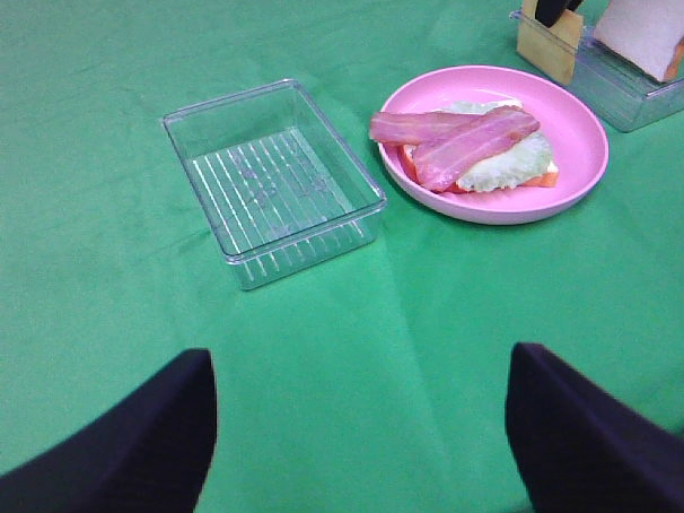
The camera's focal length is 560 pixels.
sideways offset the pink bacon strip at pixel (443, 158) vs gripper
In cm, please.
8.0 centimeters to the right
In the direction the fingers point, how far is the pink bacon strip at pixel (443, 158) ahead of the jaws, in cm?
approximately 38.2 centimeters
